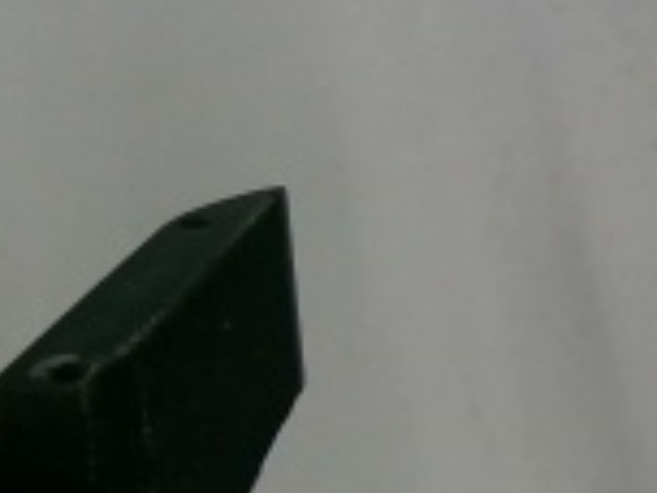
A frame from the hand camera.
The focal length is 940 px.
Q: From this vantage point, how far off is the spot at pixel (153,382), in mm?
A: About 78 mm.
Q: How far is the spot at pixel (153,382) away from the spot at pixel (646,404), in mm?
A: About 175 mm.
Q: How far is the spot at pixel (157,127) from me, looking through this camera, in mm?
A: About 261 mm.
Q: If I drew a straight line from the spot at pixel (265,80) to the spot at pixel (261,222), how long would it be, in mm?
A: About 165 mm.
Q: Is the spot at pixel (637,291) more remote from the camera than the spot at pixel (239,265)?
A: Yes.
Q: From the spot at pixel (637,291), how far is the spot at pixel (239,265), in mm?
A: About 161 mm.
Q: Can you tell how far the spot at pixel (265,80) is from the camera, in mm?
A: About 257 mm.
